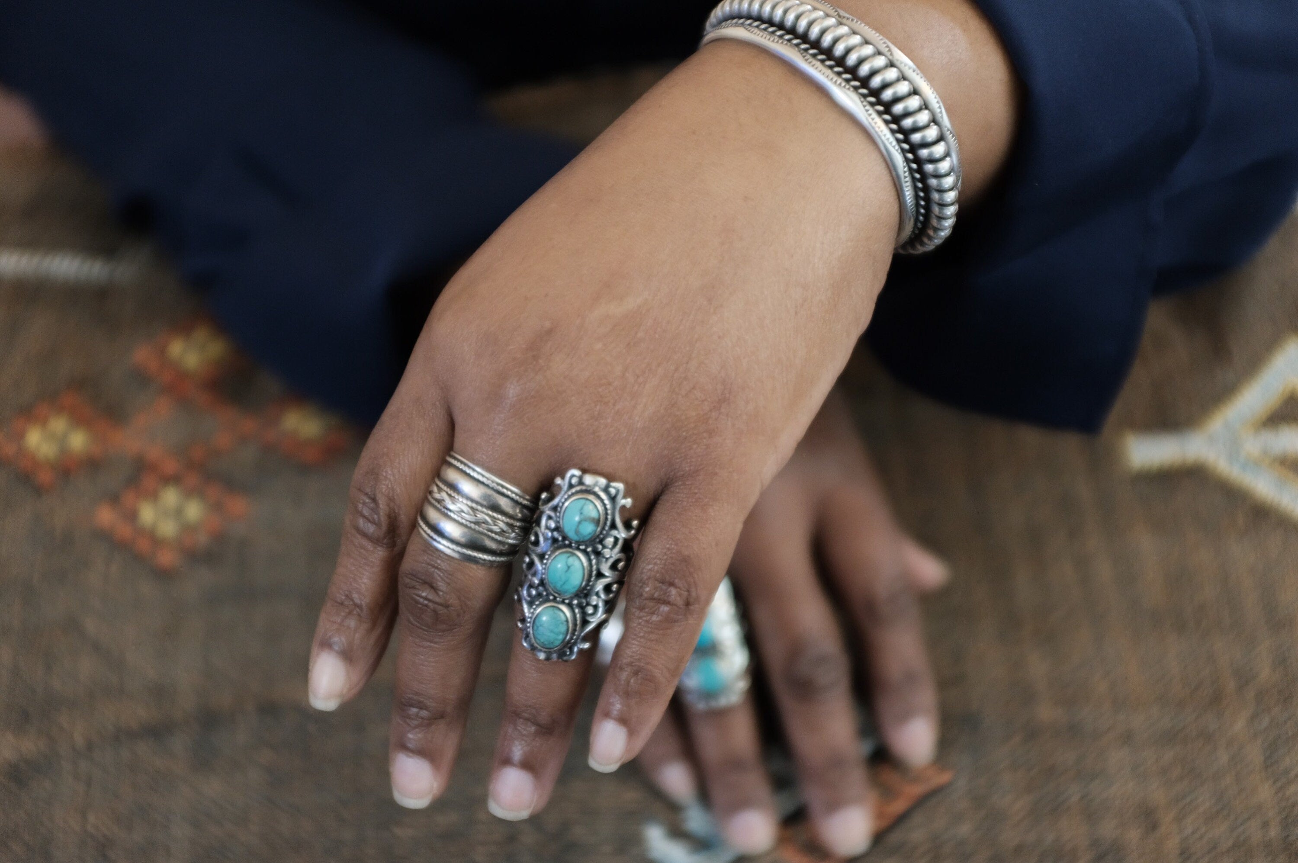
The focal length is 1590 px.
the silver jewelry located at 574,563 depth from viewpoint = 30cm
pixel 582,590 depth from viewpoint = 30cm
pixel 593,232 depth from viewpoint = 30cm
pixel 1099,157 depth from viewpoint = 33cm
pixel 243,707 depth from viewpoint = 38cm
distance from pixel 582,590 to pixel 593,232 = 7cm
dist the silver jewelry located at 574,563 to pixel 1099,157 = 14cm
